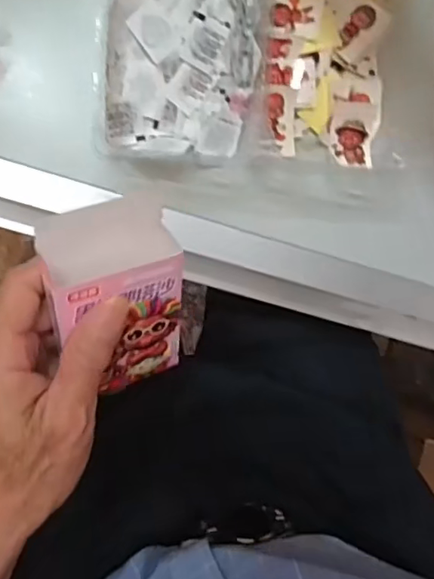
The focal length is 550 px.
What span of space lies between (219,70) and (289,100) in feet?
0.185

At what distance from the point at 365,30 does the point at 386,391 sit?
31.3 centimetres

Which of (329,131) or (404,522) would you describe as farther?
(404,522)

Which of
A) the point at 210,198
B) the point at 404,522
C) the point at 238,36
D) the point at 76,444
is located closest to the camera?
the point at 76,444

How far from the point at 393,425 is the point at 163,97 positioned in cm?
36.3

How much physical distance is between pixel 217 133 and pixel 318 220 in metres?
0.100

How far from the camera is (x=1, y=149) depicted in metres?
0.341

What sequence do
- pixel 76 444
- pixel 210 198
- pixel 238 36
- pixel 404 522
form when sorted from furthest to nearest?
1. pixel 404 522
2. pixel 210 198
3. pixel 238 36
4. pixel 76 444

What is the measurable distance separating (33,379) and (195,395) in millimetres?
226

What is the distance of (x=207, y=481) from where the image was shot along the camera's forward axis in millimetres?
461

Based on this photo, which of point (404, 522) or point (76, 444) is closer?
point (76, 444)

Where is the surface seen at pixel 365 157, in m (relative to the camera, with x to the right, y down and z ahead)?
(0.099, -0.094, 0.392)

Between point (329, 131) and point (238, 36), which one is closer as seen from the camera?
point (238, 36)

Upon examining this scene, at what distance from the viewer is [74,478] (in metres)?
0.271

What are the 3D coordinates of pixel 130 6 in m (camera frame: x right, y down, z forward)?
(-0.051, -0.167, 0.303)

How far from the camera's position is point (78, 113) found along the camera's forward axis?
0.348 metres

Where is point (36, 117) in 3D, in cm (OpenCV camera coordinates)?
(-12.0, -11.5, 34.3)

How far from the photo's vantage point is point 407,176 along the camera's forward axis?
404 mm

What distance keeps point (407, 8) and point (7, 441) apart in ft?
1.189

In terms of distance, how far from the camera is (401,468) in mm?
531

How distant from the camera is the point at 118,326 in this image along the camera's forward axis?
0.878ft

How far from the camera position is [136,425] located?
463 mm

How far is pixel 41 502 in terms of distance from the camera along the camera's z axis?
265mm
